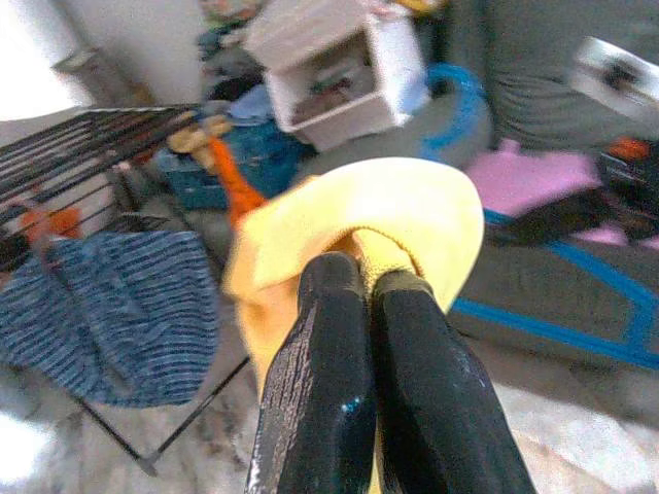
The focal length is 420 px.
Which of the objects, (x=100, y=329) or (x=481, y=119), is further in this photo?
(x=481, y=119)

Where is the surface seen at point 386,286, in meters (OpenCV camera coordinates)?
(0.011, 0.008, 0.079)

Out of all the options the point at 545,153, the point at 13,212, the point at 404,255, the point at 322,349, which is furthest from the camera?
the point at 545,153

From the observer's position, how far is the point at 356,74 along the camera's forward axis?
1.148 metres

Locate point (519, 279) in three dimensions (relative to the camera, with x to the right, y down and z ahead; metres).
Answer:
(0.370, 0.068, 0.809)

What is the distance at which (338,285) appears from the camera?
7.8cm

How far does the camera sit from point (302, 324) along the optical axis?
0.070 meters

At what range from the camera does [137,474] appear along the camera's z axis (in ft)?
3.370

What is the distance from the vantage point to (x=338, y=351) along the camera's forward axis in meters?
0.062

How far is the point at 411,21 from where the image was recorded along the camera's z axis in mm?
1188

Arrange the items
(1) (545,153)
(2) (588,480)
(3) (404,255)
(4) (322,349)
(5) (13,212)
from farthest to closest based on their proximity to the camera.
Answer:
(1) (545,153) > (2) (588,480) > (5) (13,212) > (3) (404,255) > (4) (322,349)

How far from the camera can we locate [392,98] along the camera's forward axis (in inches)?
41.35

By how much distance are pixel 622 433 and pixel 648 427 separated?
0.049 m

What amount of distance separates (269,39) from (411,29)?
1.347 feet

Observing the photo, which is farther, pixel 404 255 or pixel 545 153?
pixel 545 153

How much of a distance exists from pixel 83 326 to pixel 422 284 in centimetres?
76.0

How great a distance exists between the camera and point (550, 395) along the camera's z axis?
892 millimetres

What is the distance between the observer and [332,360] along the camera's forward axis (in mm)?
60

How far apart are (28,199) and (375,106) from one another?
0.775 m

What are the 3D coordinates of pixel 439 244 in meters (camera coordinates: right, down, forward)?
(0.029, 0.000, 0.113)

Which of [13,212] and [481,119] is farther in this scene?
[481,119]

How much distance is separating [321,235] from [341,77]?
1162 mm

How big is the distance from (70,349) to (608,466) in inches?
38.98
